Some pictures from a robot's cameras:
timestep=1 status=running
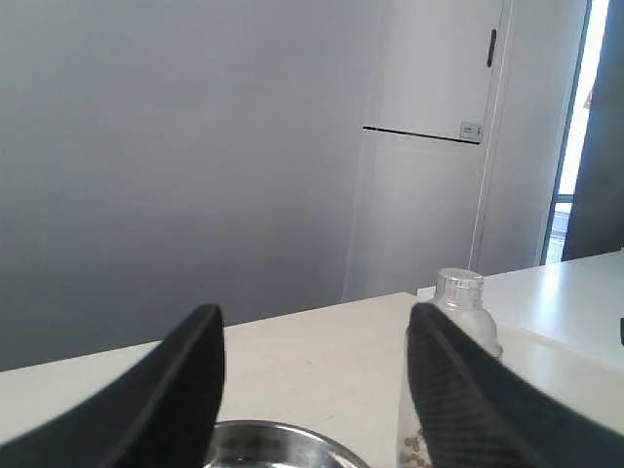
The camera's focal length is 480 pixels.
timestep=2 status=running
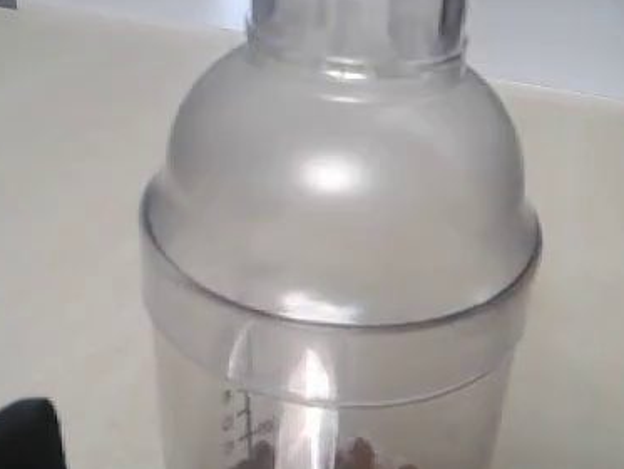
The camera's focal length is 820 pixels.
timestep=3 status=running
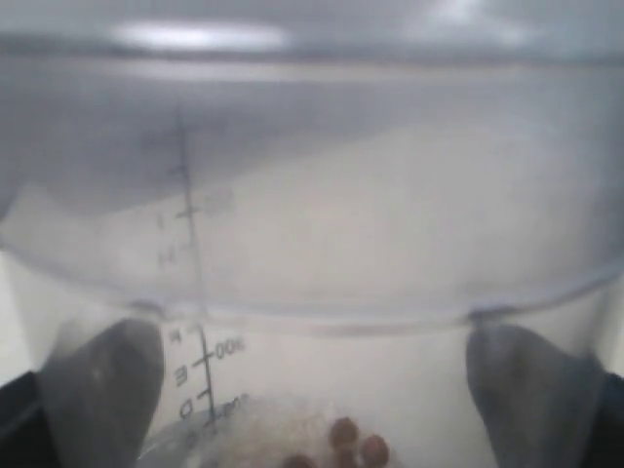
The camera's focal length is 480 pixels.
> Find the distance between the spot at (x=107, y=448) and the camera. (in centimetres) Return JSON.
{"estimate_cm": 9.3}
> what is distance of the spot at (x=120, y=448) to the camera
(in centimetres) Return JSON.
{"estimate_cm": 9.8}
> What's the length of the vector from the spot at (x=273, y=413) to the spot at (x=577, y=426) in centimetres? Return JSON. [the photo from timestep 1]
{"estimate_cm": 53.7}
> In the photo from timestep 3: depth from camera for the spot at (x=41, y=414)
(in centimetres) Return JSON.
{"estimate_cm": 7.3}
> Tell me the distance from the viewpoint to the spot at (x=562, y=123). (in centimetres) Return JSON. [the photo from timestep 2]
{"estimate_cm": 61.7}
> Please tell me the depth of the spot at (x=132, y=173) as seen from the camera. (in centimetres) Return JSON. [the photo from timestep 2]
{"estimate_cm": 49.6}
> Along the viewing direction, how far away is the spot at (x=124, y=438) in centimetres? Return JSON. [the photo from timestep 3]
{"estimate_cm": 9.9}
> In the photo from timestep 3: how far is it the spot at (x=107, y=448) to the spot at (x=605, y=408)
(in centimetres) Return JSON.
{"estimate_cm": 8.7}
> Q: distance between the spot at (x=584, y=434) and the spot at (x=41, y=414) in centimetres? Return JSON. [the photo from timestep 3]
{"estimate_cm": 8.1}
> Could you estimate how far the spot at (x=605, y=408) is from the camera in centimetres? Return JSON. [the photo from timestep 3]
{"estimate_cm": 7.2}
